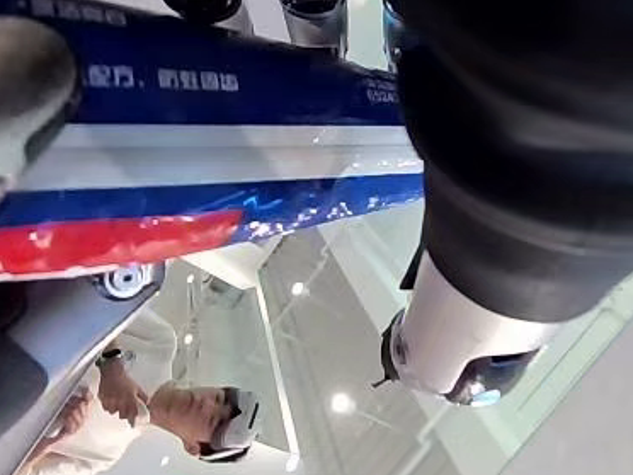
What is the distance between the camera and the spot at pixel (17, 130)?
Roughly 7.5 cm.

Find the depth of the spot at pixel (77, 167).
Maybe 9.4 cm.

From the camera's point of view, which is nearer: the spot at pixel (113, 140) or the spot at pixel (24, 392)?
The spot at pixel (113, 140) is nearer.

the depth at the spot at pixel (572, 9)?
Maybe 4.7 cm.

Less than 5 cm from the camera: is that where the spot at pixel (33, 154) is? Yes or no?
No.

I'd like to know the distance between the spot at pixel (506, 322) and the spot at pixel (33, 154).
Roughly 8.3 cm.

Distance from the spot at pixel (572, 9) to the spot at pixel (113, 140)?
Estimated: 7.8 cm.

